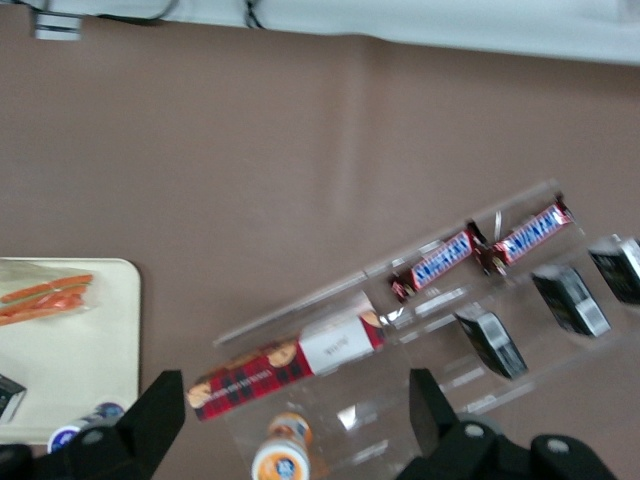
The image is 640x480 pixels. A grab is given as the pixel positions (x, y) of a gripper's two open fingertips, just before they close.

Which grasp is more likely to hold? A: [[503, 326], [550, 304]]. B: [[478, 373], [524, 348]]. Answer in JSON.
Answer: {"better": "B", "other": "finger_hits_object"}

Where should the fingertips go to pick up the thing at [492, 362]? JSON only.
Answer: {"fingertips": [[468, 351], [509, 328]]}

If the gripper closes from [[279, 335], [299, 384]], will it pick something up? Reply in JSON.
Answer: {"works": true}

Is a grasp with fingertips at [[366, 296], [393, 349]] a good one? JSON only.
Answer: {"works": false, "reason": "off_balance"}

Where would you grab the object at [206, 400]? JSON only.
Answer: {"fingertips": [[279, 335], [300, 383]]}

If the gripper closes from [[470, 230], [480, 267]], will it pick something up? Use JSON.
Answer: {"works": false, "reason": "too_narrow"}

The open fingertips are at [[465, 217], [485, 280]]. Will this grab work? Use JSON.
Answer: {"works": true}

